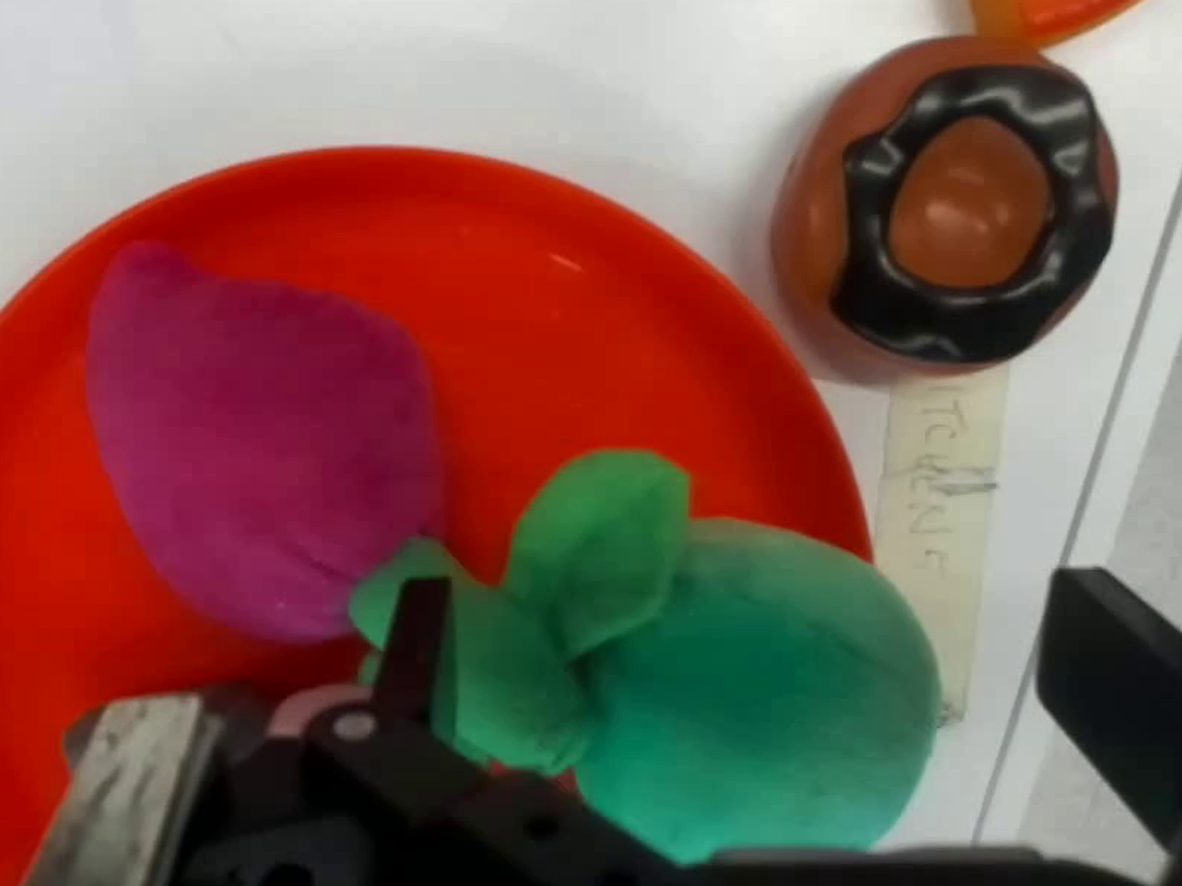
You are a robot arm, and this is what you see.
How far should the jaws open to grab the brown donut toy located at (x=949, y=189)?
5.7 cm
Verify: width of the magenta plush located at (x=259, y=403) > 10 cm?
No
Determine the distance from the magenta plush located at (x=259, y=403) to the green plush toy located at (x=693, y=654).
8.0 cm
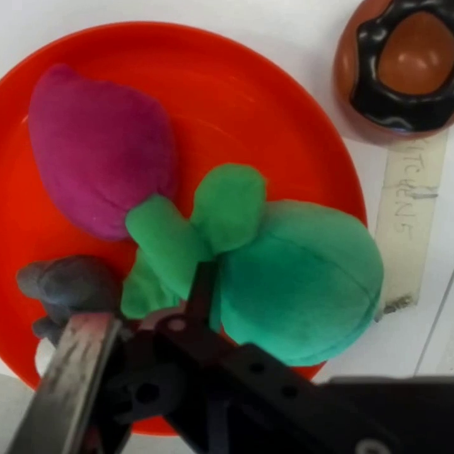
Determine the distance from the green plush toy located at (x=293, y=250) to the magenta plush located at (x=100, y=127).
8.4 cm
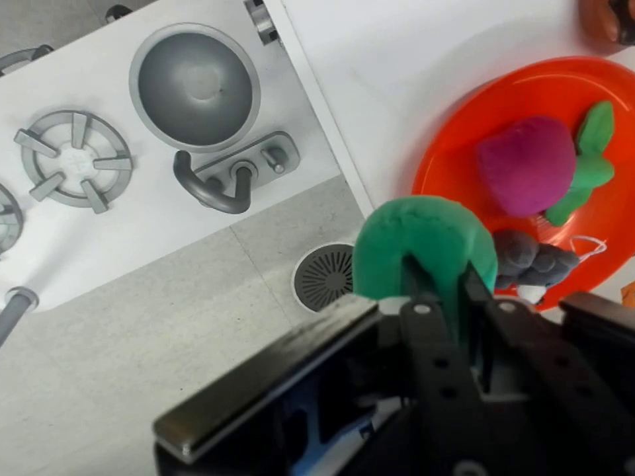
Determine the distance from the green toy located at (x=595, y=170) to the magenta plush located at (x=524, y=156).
6.8 cm
